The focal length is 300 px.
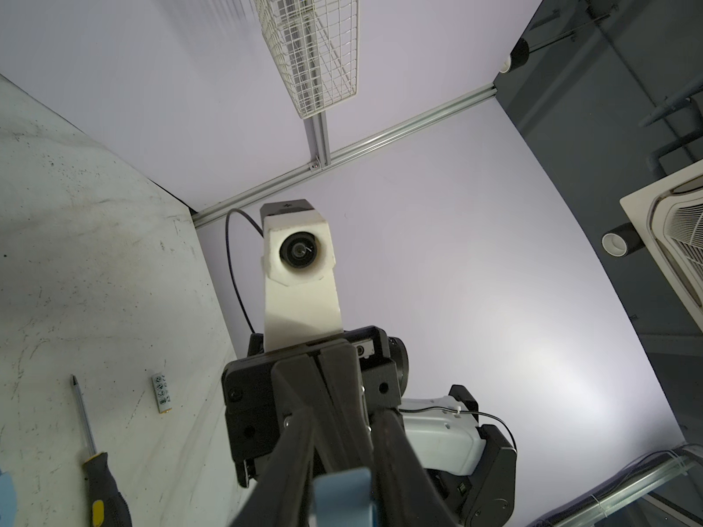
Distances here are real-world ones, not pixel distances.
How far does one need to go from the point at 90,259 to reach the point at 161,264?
0.16m

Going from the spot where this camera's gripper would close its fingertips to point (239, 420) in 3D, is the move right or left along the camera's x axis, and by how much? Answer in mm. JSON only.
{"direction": "left", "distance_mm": 59}

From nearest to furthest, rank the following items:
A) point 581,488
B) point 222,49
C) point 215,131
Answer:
point 222,49 < point 215,131 < point 581,488

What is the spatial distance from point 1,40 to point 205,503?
57.6 centimetres

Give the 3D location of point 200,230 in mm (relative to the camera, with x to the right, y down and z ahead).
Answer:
(-417, -86, 810)

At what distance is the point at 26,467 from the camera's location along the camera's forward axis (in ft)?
0.75

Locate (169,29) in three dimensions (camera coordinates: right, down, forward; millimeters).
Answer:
(-240, -289, 383)

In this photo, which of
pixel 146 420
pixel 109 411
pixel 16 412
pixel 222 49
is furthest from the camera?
pixel 222 49

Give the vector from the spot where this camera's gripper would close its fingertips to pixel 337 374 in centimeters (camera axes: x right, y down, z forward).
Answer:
(-0.6, 0.2, 5.2)

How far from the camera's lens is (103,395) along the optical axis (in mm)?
317

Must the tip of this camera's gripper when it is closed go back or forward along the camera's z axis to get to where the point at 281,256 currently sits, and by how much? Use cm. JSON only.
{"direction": "forward", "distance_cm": 5.7}

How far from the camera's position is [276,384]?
0.15 meters

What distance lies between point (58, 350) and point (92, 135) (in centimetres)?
35.1

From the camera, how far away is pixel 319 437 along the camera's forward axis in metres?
0.12

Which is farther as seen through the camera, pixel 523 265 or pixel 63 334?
pixel 523 265

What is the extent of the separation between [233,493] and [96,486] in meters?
0.27

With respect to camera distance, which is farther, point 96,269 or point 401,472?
point 96,269

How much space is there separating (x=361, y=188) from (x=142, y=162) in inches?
20.13

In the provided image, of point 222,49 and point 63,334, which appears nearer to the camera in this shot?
point 63,334

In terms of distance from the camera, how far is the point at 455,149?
85.3 cm

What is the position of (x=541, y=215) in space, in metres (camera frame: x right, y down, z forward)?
(0.527, -0.125, 0.830)

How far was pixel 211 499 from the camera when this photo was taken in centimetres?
42.0

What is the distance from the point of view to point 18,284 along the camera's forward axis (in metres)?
0.27

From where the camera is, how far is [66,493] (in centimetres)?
24.8

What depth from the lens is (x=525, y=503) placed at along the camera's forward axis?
28.61 inches

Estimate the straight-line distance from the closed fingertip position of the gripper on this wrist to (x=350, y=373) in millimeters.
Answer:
53

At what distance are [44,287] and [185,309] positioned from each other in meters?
0.27
